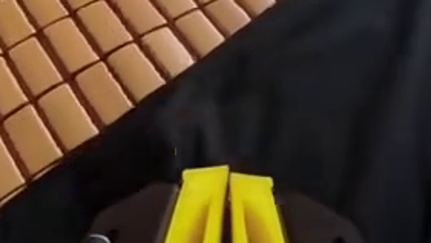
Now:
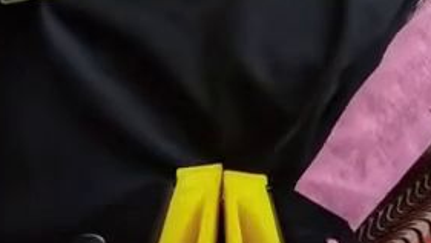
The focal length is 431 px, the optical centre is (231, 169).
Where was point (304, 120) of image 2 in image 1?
out of view
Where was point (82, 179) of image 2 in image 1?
out of view
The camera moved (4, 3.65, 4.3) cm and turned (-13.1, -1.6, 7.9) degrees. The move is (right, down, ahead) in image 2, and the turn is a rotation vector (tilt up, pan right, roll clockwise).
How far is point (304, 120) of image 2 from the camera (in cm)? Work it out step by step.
Same point in image 1: out of view, so can't triangulate
Depth ≈ 17.4 cm
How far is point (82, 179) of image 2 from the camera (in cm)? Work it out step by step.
Same point in image 1: out of view, so can't triangulate
Depth ≈ 16.1 cm
